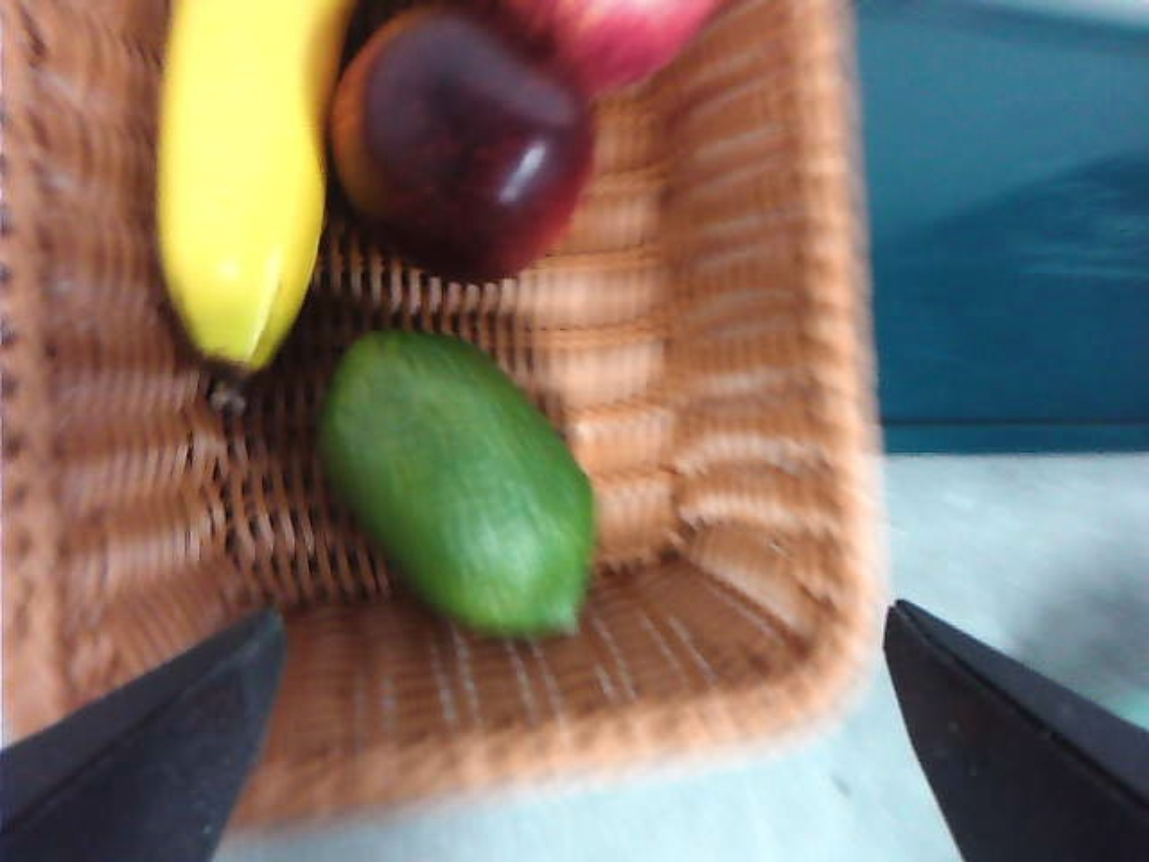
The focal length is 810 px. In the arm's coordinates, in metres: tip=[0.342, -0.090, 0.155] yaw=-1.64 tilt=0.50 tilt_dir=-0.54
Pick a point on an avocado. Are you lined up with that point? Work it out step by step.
Avocado: pixel (458, 482)
Going straight down, the gripper lands at: (517, 580)
Offset right in the image ≈ -0.014 m
Offset up in the image ≈ 0.023 m
Image right, in the arm's axes = (cos(yaw), sin(yaw)) = (cos(-1.64), sin(-1.64)) = (-0.069, -0.998)
Image up, in the arm's axes = (-sin(yaw), cos(yaw)) = (0.998, -0.069)
Move = offset right × image right + offset up × image up = -0.014 × (-0.069, -0.998) + 0.023 × (0.998, -0.069) = (0.024, 0.012) m
Goal = tip + move = (0.342, -0.090) + (0.024, 0.012) = (0.366, -0.078) m
Distance to move = √(0.024² + 0.012²) = 0.027 m
Lined up (within 0.02 m)? 0.027 ≥ 0.02, so no
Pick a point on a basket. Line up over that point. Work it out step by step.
Basket: pixel (719, 451)
Going straight down, the gripper lands at: (517, 580)
Offset right in the image ≈ 0.064 m
Offset up in the image ≈ 0.032 m
Image right, in the arm's axes = (cos(yaw), sin(yaw)) = (cos(-1.64), sin(-1.64)) = (-0.069, -0.998)
Image up, in the arm's axes = (-sin(yaw), cos(yaw)) = (0.998, -0.069)
Move = offset right × image right + offset up × image up = 0.064 × (-0.069, -0.998) + 0.032 × (0.998, -0.069) = (0.028, -0.066) m
Goal = tip + move = (0.342, -0.090) + (0.028, -0.066) = (0.370, -0.156) m
Distance to move = √(0.028² + (-0.066)²) = 0.072 m
Lined up before moving (within 0.02 m)? 0.072 ≥ 0.02, so no
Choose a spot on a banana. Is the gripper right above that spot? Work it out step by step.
Banana: pixel (243, 162)
Going straight down, the gripper lands at: (517, 580)
Offset right in the image ≈ -0.064 m
Offset up in the image ≈ 0.099 m
Image right, in the arm's axes = (cos(yaw), sin(yaw)) = (cos(-1.64), sin(-1.64)) = (-0.069, -0.998)
Image up, in the arm's axes = (-sin(yaw), cos(yaw)) = (0.998, -0.069)
Move = offset right × image right + offset up × image up = -0.064 × (-0.069, -0.998) + 0.099 × (0.998, -0.069) = (0.103, 0.057) m
Goal = tip + move = (0.342, -0.090) + (0.103, 0.057) = (0.445, -0.033) m
Distance to move = √(0.103² + 0.057²) = 0.118 m
Lined up (within 0.02 m)? 0.118 ≥ 0.02, so no
